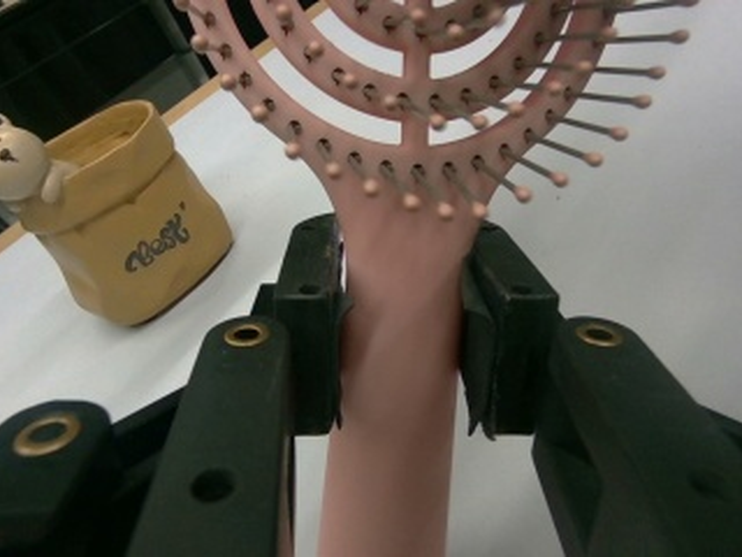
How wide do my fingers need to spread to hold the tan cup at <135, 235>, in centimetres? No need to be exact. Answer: It measures about 7 centimetres.
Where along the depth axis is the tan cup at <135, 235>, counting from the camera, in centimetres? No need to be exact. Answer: Looks like 22 centimetres.
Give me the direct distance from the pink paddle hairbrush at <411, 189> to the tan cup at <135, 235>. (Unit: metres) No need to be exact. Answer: It's about 0.17 metres.
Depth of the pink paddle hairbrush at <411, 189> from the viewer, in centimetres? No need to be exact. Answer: Looks like 9 centimetres.
